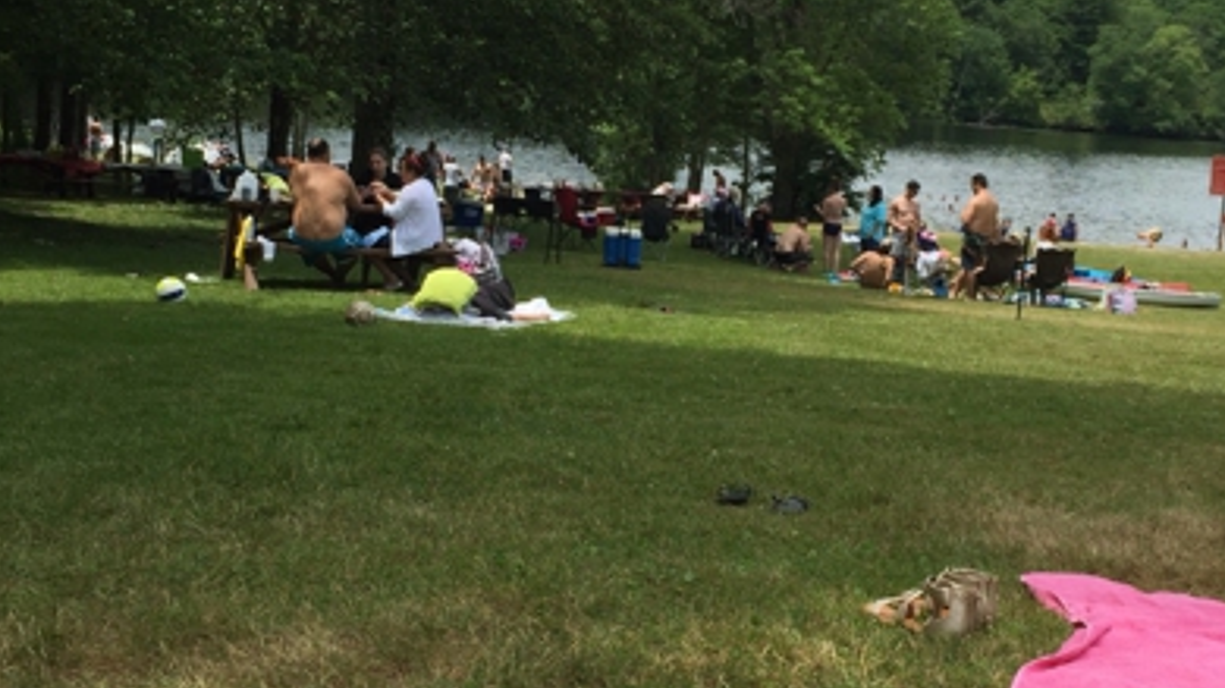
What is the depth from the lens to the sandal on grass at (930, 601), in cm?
417.6
